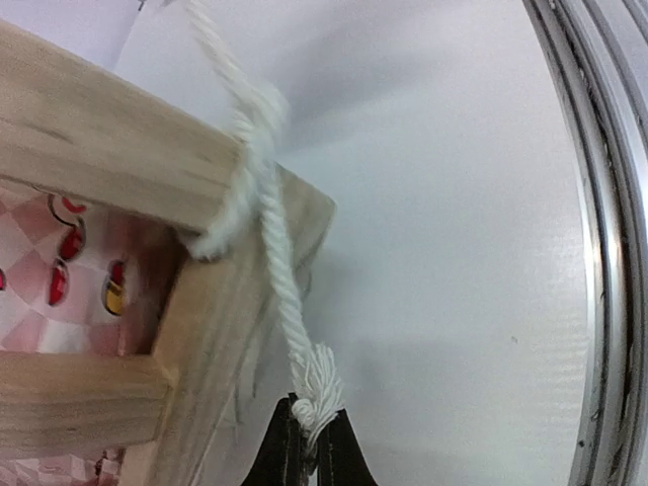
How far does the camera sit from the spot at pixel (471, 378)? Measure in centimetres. 15.8 cm
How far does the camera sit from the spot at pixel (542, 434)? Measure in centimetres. 12.8 cm
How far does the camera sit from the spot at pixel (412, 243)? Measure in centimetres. 19.4 cm
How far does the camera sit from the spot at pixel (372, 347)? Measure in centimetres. 19.2 cm
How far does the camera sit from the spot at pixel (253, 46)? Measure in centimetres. 33.1 cm
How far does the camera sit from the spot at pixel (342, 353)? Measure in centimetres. 20.0 cm
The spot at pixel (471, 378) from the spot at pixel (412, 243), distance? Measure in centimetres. 8.3 cm
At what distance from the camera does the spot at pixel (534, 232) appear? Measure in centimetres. 15.7 cm
